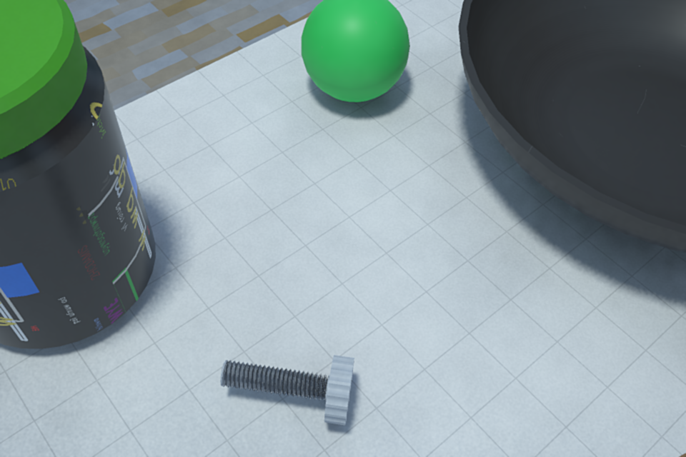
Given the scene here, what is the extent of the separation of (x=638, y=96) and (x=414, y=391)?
0.164 m

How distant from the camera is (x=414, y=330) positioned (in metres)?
0.224

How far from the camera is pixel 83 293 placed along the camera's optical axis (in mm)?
196

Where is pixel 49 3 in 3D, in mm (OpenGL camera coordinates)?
(-69, 53, -163)

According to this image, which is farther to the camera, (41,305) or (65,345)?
(65,345)

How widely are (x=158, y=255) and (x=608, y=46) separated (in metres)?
0.210

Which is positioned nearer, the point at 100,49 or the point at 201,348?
the point at 201,348

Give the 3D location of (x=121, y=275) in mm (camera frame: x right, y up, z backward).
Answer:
(-66, -14, -205)

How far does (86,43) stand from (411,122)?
4.836 ft

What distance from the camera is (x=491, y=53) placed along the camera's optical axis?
0.900ft

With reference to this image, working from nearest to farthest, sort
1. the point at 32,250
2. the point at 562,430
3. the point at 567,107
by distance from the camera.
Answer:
the point at 32,250 → the point at 562,430 → the point at 567,107

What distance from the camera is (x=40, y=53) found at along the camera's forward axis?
15.3 cm

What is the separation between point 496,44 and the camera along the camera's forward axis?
0.279 m

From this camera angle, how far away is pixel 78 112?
0.166m

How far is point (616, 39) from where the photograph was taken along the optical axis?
0.998 ft

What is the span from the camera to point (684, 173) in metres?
0.263

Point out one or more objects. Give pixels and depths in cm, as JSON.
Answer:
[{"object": "ball", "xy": [355, 48], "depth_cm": 25.3}]

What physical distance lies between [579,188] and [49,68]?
0.147 m
